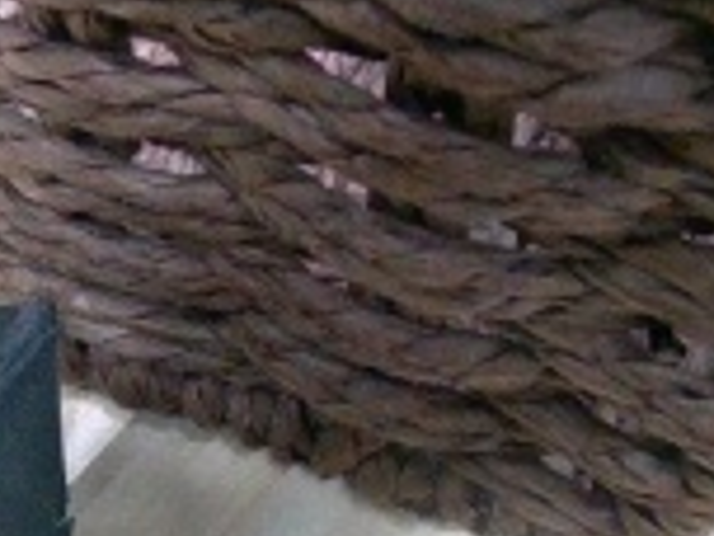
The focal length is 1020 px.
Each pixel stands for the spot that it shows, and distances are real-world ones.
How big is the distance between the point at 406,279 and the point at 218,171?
16mm

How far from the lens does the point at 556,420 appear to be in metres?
0.08

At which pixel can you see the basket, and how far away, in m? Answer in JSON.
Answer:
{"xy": [307, 91], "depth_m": 0.064}

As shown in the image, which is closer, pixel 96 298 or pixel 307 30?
pixel 307 30

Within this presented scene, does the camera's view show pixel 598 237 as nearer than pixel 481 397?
Yes

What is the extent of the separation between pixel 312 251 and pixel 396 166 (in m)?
0.01

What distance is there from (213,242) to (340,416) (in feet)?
0.07

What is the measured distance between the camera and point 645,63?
0.05 meters

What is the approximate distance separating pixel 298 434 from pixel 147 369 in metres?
0.02

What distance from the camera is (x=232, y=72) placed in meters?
0.07

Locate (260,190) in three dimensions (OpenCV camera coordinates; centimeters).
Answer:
(-0.7, -0.6, 7.3)

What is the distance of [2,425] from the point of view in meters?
0.07

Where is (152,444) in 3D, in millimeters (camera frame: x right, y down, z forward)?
(-22, 19, 108)

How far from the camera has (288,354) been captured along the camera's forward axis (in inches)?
3.50

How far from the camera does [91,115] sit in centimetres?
7.5

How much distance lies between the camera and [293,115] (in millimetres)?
66

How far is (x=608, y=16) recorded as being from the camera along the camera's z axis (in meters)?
0.05
